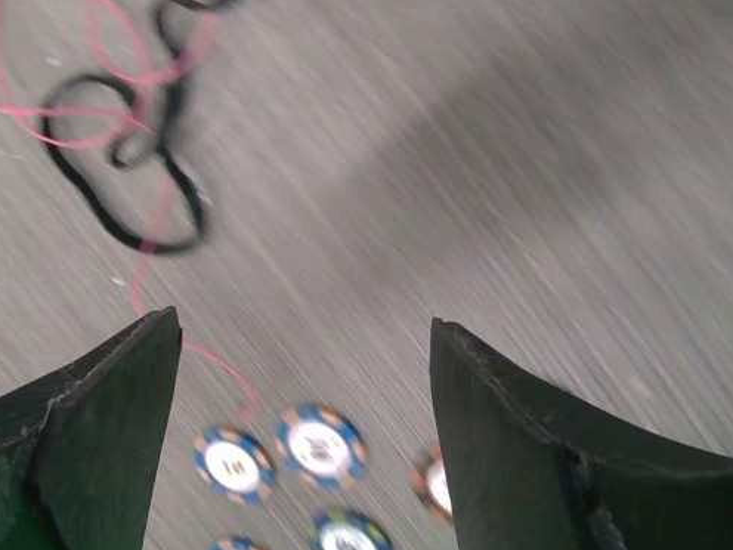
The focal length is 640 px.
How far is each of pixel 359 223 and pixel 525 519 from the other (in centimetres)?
15.7

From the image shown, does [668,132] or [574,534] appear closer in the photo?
[574,534]

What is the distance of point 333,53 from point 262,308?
10.5 centimetres

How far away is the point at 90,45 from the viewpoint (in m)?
0.235

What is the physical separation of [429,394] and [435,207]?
7.6 cm

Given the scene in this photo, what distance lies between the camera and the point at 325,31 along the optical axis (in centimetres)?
20.9

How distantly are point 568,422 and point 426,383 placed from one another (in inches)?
6.44

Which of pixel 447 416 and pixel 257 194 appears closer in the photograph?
pixel 447 416

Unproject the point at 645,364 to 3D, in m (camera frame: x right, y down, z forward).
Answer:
(0.093, 0.030, 0.224)

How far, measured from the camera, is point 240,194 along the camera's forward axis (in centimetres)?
24.2

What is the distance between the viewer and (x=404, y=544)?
0.289 m

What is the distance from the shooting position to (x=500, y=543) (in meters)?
0.098

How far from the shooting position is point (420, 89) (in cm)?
20.9

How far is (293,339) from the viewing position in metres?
0.262

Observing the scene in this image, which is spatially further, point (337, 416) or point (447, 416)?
point (337, 416)

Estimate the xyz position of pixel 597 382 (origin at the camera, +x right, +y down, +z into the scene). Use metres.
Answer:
(0.080, 0.037, 0.232)

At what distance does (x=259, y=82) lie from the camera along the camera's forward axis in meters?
0.222

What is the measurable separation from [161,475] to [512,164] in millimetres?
231

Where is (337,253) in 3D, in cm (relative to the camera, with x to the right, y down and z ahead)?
(-1.1, -0.8, 24.1)

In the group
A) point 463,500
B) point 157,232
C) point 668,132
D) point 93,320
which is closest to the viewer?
point 463,500

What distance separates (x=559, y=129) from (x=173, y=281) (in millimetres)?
164

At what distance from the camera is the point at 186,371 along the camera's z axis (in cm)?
28.6

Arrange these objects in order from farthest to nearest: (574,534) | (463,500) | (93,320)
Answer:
(93,320) > (463,500) > (574,534)
